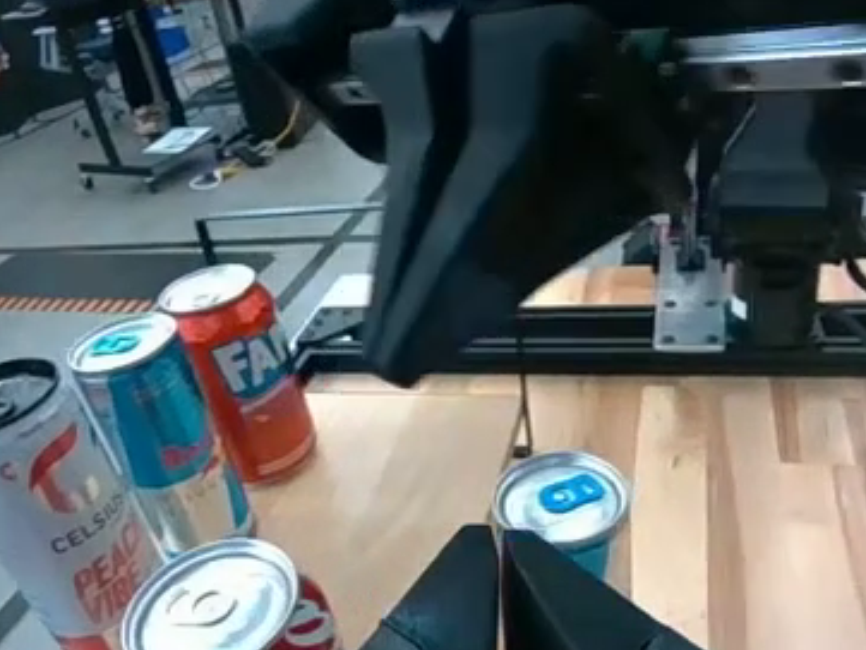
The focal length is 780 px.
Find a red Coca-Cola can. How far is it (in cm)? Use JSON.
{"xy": [231, 634], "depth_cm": 22.3}
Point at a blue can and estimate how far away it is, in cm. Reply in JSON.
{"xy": [128, 365], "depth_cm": 34.9}
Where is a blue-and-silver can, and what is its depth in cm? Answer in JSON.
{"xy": [560, 492], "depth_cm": 29.9}
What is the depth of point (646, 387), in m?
0.571
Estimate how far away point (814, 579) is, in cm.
40.9
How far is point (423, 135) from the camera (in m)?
0.175
